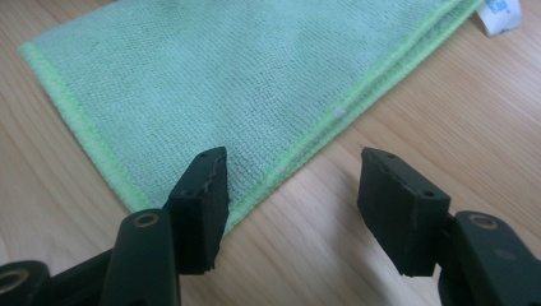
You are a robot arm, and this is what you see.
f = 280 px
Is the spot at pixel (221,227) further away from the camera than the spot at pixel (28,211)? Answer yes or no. No.
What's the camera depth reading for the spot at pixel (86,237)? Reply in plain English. The photo places the spot at pixel (86,237) at a depth of 10.4 centimeters.
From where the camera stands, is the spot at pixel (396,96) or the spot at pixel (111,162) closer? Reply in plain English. Between the spot at pixel (396,96) and the spot at pixel (111,162), the one that comes first in depth is the spot at pixel (111,162).
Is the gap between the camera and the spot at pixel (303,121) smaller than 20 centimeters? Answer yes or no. Yes.
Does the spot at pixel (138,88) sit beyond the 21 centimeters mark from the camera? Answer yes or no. No.
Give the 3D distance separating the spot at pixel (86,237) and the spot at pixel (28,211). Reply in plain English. The 3D distance between the spot at pixel (86,237) and the spot at pixel (28,211) comes to 2.7 centimeters.
